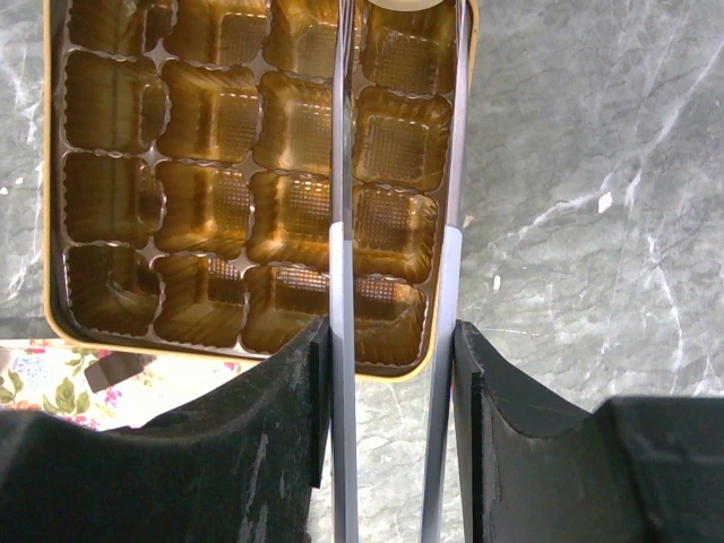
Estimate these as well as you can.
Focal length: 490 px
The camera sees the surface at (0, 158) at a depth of 29.1 centimeters.
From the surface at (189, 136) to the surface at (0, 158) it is 12.3 centimeters.
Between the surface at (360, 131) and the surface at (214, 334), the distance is 12.7 centimeters.
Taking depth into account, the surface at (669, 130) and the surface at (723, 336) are 12.7 centimeters apart.
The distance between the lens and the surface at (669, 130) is 25.4 centimeters.
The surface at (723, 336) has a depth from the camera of 26.9 centimeters.
